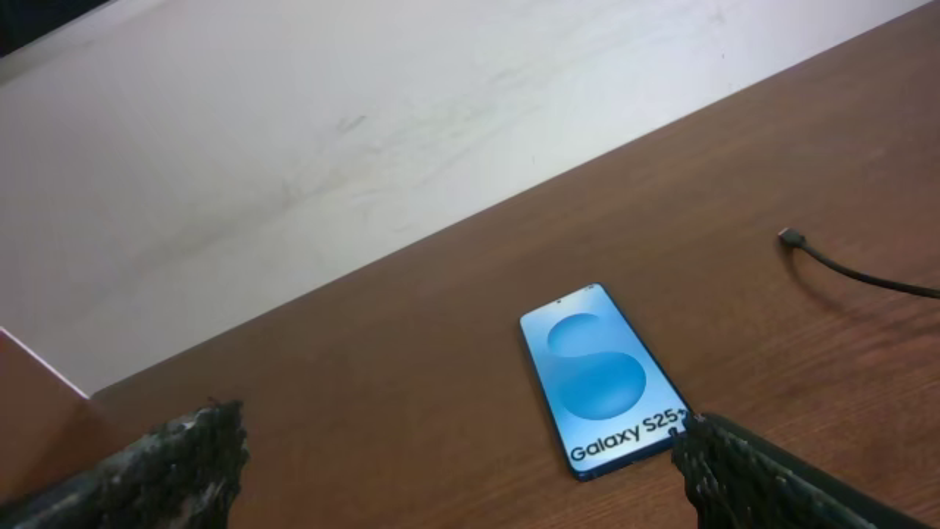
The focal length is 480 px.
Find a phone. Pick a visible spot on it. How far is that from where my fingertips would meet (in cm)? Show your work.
Where the fingertips would meet: at (466, 434), depth ≈ 9.5 cm
Phone: at (619, 406), depth ≈ 29.3 cm
Forward = object depth - fingertip depth = 29.3 - 9.5 = 19.8 cm
Right of the fingertips ≈ 9.2 cm
Down from the fingertips ≈ 5.3 cm
Distance = sqrt(forward^2 + right^2 + down^2) = sqrt(19.8^2 + 9.2^2 + 5.3^2) = 22.5 cm
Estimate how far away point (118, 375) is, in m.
0.671
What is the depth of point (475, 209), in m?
0.634
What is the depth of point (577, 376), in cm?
32.6
